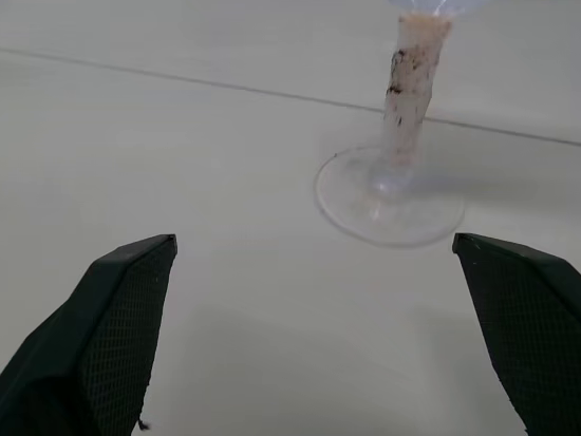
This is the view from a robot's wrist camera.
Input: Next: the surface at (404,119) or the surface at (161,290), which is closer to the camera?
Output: the surface at (161,290)
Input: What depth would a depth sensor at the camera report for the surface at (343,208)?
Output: 192 millimeters
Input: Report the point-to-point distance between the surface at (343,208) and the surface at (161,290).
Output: 117 millimeters
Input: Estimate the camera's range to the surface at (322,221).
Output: 187 millimeters
